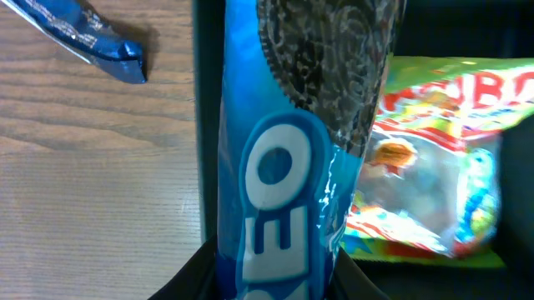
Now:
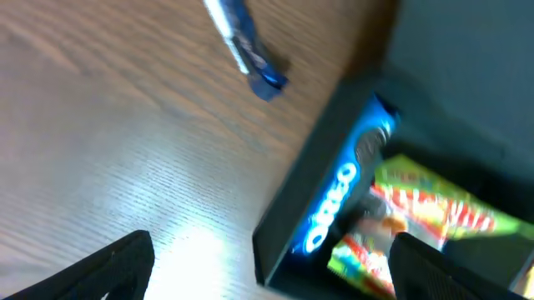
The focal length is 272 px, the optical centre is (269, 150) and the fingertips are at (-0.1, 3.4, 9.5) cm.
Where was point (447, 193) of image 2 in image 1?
[426, 76]
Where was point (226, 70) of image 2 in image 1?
[85, 72]
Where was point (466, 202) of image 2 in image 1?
[476, 72]
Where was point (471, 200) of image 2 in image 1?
[483, 65]
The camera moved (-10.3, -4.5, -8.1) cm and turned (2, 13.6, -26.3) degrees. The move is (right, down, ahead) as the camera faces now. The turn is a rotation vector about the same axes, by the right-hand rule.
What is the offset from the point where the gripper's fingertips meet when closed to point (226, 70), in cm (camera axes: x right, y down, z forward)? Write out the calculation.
In image 1: (85, 72)
Lens distortion: small
Corrected for the turn = (85, 72) rotated by (-2, -13.6, 26.3) degrees = (45, -35)
Disparity in x = 45 - 226 = -181 px
Pixels from centre = 45 - 269 = -224 px
Depth = (focal length * move right - pixels from centre * move ahead) / disparity = (272 * (-10.3) - (-224) * (-8.1)) / (-181) = (-2801.6 - 1814.4) / (-181) = -4616 / (-181) = 25.5 cm
Right of the camera = (x - centre x) * depth / focal length = (226 - 269) * 25.5 / 272 = -4.0 cm
Down from the camera = (y - centre y) * depth / focal length = (70 - 150) * 25.5 / 272 = -7.5 cm
From the fingertips = (right, down, depth) - fingertips = (-4.0, -7.5, 25.5) - (-0.1, 3.4, 9.5) = (-3.9, -10.9, 16.0) cm
Between the fingers? no
